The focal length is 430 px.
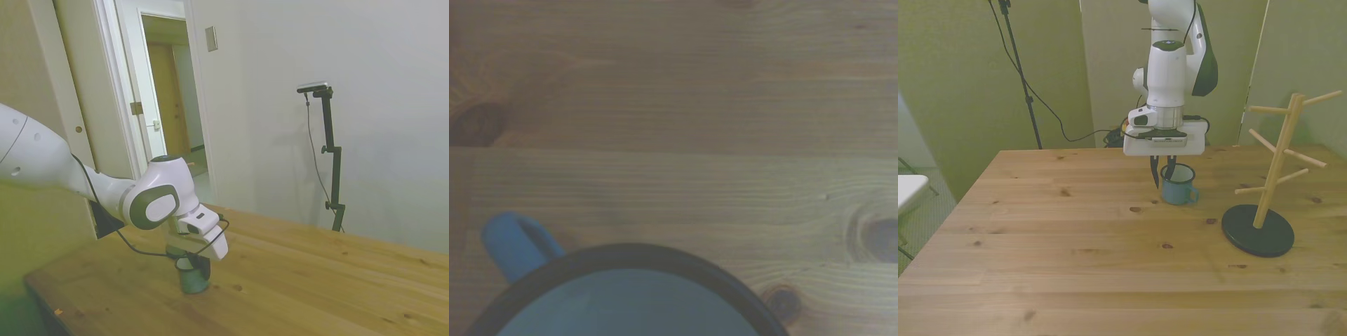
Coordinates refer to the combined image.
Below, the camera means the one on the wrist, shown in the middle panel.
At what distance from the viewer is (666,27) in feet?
0.686

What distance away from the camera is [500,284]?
0.600 ft

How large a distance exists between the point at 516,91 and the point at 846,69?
0.155 m

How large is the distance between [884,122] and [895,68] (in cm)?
2.8

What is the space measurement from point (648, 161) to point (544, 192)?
4.8cm

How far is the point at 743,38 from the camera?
20.9 cm

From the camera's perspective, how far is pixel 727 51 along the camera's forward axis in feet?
0.682

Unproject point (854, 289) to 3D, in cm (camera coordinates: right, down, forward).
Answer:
(7.9, 5.2, 18.8)

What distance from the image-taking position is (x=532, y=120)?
0.649 ft

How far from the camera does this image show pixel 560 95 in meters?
0.200

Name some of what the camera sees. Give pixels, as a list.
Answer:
- mug (624, 297)

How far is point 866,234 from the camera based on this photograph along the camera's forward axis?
0.193 metres

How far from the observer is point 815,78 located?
207 mm

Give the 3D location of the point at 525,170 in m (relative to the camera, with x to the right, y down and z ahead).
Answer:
(-0.065, 0.000, 0.193)

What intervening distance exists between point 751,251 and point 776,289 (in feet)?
0.061
